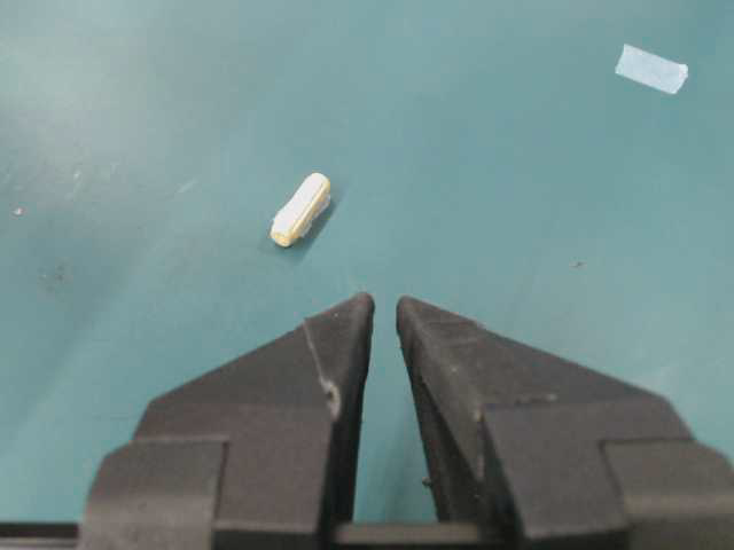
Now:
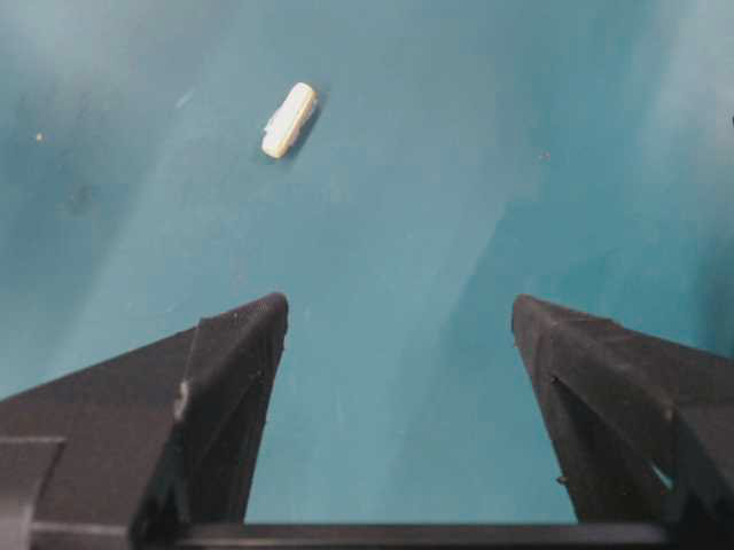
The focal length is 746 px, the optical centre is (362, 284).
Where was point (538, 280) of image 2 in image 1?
hidden
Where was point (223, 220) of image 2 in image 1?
[220, 309]
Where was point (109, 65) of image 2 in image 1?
[109, 152]
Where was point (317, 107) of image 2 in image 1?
[331, 201]
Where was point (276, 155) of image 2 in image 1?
[285, 243]
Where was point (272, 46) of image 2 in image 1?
[285, 143]
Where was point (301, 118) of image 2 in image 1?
[314, 206]
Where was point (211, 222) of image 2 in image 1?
[207, 311]
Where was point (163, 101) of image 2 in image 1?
[164, 187]
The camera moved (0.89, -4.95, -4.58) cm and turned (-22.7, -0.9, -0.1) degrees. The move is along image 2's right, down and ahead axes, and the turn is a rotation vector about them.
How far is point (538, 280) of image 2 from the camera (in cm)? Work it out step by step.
In image 1: hidden, so can't triangulate
Estimated depth ≈ 23.9 cm
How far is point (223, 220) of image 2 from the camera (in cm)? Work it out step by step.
In image 1: (220, 309)
Lens distortion: small
Corrected for the turn = (220, 309) rotated by (22.7, 0.9, 0.1) degrees = (223, 1)
Shift in y = 1 - 220 = -219 px
Pixels from centre = 1 - 284 = -283 px
Depth = (focal length · move down - pixels from centre · move ahead) / shift = (746 · (-4.95) - (-283) · (-4.58)) / (-219) = (-3692.7 - 1296.14) / (-219) = -4988.84 / (-219) = 22.8 cm
